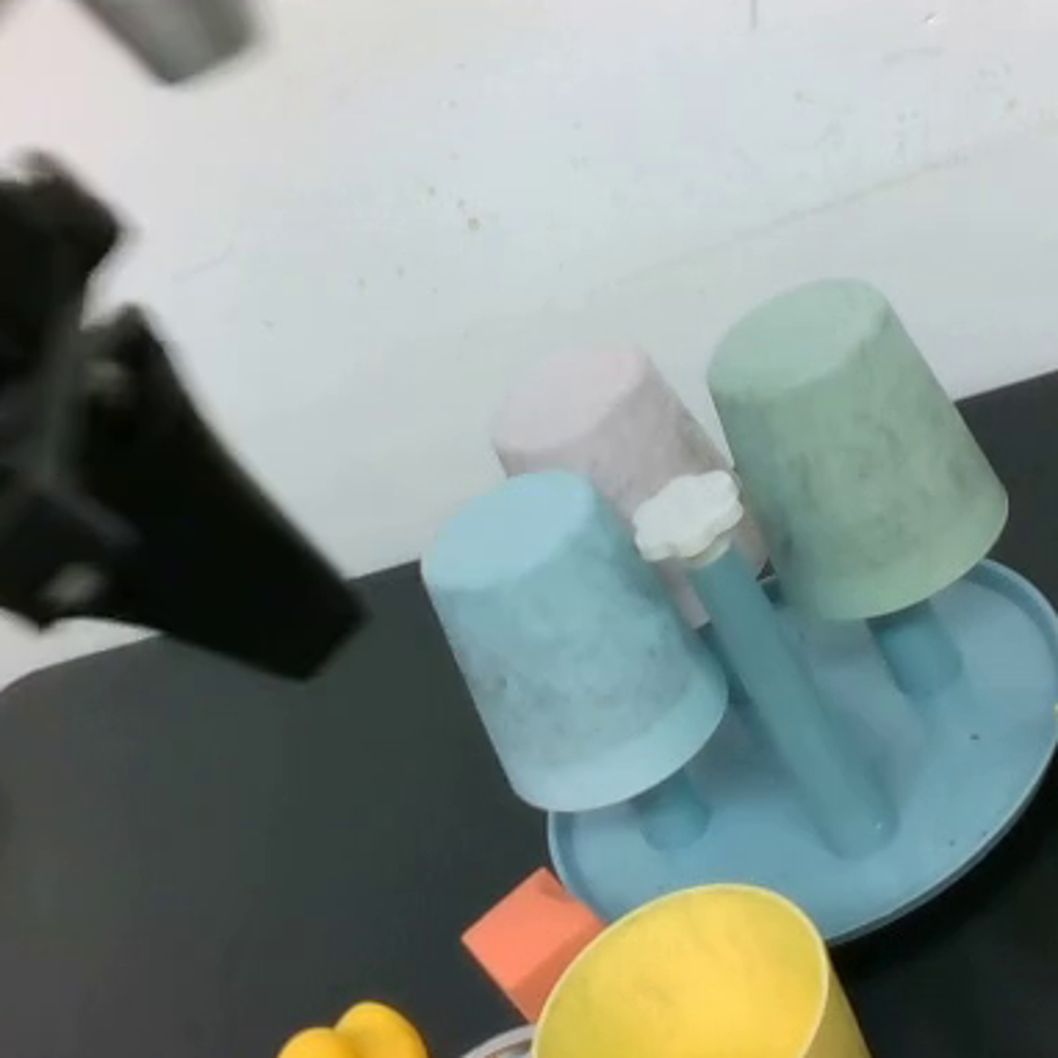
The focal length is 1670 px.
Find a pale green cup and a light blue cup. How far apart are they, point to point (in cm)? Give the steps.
Pale green cup: at (857, 447), depth ≈ 46.9 cm
Light blue cup: at (571, 649), depth ≈ 46.1 cm
Gap in the image plane ≈ 9.8 cm
Depth gap = 46.9 − 46.1 = 0.8 cm
Distance = √(gap in the image plane² + depth gap²) = √(9.8² + 0.8²) = 9.8 cm
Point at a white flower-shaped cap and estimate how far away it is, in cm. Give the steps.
Pixel: (688, 519)
Edge pixels: (646, 555), (734, 488)
Apparent span = √((734 − 646)² + (555 − 488)²) = 111 px
Actual span ≈ 2.9 cm
Distance = focal length × actual span ÷ apparent span = 1670 × 2.9 ÷ 111 = 43.6 cm
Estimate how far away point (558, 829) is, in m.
0.578
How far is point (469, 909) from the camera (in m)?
0.591
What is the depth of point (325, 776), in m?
0.697
